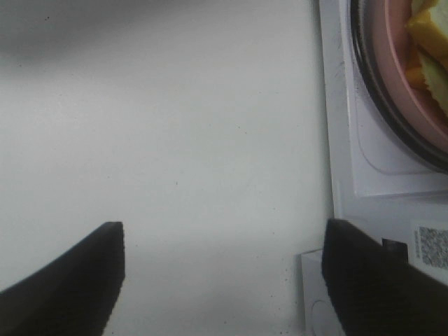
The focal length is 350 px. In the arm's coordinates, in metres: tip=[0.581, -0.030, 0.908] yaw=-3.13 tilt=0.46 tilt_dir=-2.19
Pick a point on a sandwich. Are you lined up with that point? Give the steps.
Sandwich: at (428, 28)
Where the gripper would land: (160, 194)
Error right in the picture ≈ 0.175 m
Error up in the picture ≈ 0.123 m
Picture right, in the arm's axes = (cos(yaw), sin(yaw)) = (cos(-3.13), sin(-3.13)) = (-1.000, -0.012)
Picture up, in the arm's axes = (-sin(yaw), cos(yaw)) = (0.012, -1.000)
Move = error right × picture right + error up × picture up = 0.175 × (-1.000, -0.012) + 0.123 × (0.012, -1.000) = (-0.174, -0.125) m
Goal = tip + move = (0.581, -0.030) + (-0.174, -0.125) = (0.407, -0.155) m
Length of the move = √((-0.174)² + (-0.125)²) = 0.214 m
Lined up (within 0.02 m)? 0.214 ≥ 0.02, so no
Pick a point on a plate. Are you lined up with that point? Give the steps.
Plate: at (399, 71)
Where the gripper would land: (160, 194)
Error right in the picture ≈ 0.161 m
Error up in the picture ≈ 0.094 m
Picture right, in the arm's axes = (cos(yaw), sin(yaw)) = (cos(-3.13), sin(-3.13)) = (-1.000, -0.012)
Picture up, in the arm's axes = (-sin(yaw), cos(yaw)) = (0.012, -1.000)
Move = error right × picture right + error up × picture up = 0.161 × (-1.000, -0.012) + 0.094 × (0.012, -1.000) = (-0.160, -0.096) m
Goal = tip + move = (0.581, -0.030) + (-0.160, -0.096) = (0.421, -0.126) m
Length of the move = √((-0.160)² + (-0.096)²) = 0.187 m
Lined up (within 0.02 m)? 0.187 ≥ 0.02, so no
